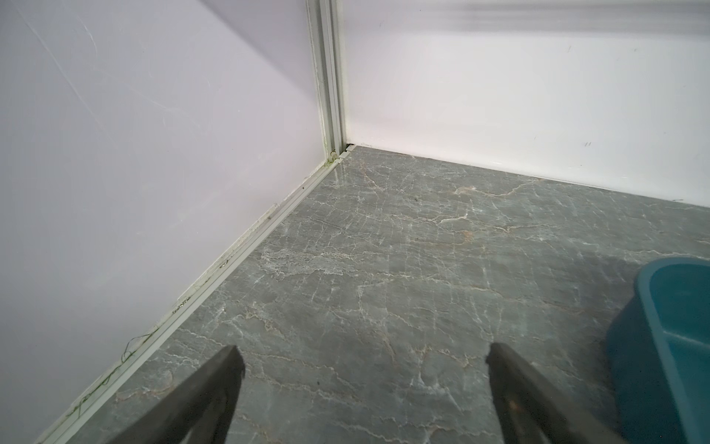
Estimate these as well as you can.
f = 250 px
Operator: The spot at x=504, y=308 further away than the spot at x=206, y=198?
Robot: No.
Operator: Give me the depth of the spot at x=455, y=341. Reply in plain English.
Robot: 20.3 centimetres, roughly.
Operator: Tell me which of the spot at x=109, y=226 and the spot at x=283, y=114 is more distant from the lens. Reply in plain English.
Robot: the spot at x=283, y=114
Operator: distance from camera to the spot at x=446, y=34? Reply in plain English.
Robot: I'd estimate 35.2 centimetres.
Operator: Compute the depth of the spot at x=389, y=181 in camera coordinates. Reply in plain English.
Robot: It's about 38.0 centimetres away.
